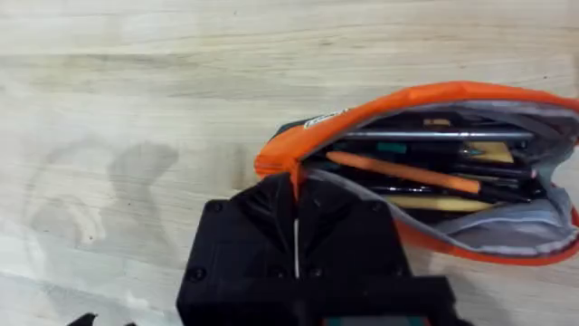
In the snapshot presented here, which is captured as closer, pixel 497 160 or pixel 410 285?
pixel 410 285

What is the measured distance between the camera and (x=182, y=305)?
0.100 m

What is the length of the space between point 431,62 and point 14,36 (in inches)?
19.52

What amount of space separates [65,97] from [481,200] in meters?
0.450

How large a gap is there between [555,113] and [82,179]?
0.449m

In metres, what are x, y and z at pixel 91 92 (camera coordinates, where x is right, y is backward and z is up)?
(-0.235, -0.385, 0.076)

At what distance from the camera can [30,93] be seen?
1.345ft

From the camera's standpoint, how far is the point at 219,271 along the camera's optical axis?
11.1cm

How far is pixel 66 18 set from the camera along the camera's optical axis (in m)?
0.396

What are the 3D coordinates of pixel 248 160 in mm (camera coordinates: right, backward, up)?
(-45, -331, -3)

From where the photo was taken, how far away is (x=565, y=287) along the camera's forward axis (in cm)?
25.9

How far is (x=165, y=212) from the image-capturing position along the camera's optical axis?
1.168 feet

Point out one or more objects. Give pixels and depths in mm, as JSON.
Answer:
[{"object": "bag", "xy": [434, 172], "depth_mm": 249}]

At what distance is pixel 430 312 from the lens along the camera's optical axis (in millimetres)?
91

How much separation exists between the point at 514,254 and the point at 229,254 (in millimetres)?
205

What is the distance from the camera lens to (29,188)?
16.07 inches

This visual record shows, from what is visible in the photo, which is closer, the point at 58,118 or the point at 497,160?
the point at 497,160

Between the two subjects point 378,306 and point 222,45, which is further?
point 222,45
